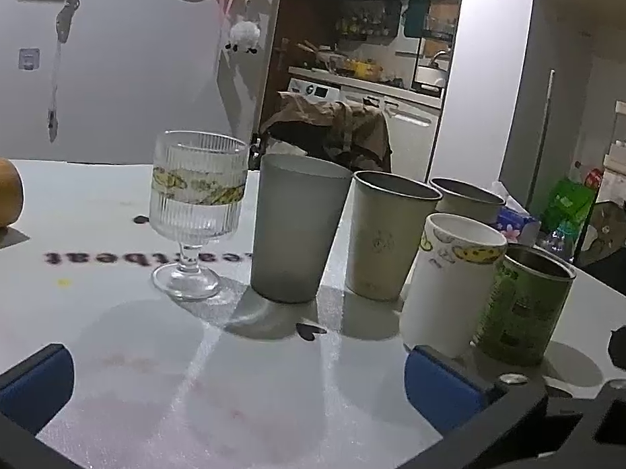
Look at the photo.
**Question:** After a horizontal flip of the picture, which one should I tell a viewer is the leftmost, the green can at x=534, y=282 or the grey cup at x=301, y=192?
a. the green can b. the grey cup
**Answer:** a

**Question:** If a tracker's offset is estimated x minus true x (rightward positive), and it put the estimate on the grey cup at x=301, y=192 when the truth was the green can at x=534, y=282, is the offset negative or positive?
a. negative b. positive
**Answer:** a

